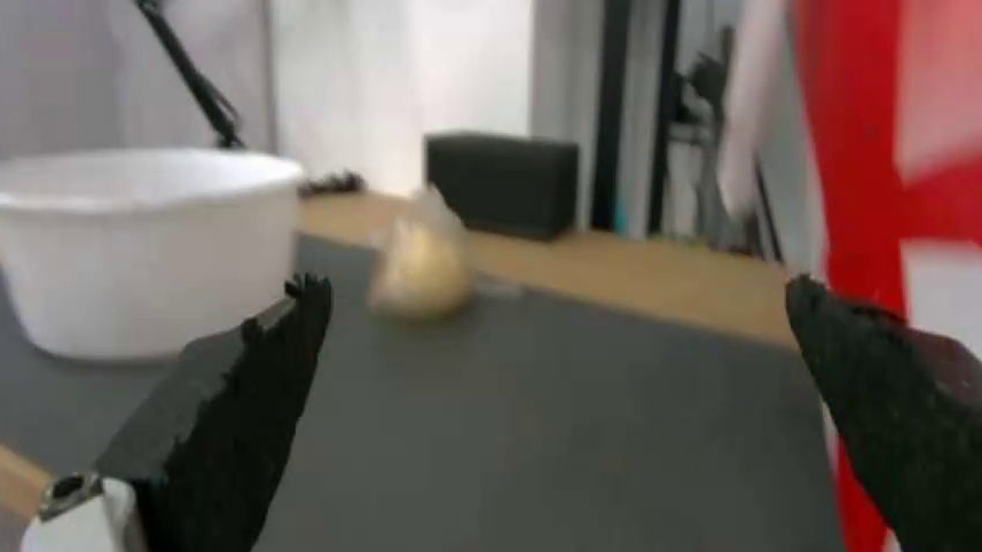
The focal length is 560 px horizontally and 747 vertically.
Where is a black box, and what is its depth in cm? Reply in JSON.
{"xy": [505, 184], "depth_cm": 76.2}
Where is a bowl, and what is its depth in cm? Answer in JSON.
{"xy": [135, 253], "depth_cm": 37.7}
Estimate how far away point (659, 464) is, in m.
0.367
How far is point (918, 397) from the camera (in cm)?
8.9
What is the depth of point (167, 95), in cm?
111.3
